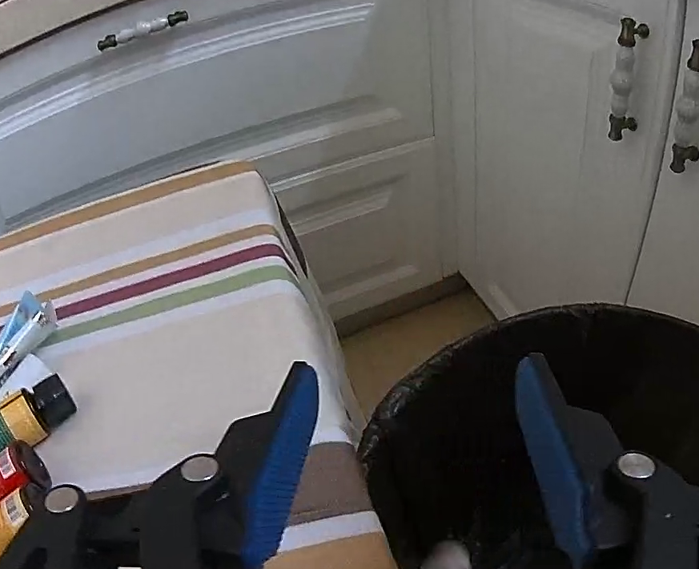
Which is closer to the camera if you compare point <271, 434> and the tabletop @ <154, 289>? Format: JSON
=> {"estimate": "point <271, 434>"}
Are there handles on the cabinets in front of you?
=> Yes, there are.
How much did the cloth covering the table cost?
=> I can't tell from the photo what the cloth cost.
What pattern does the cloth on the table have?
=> Multicoloured stripes
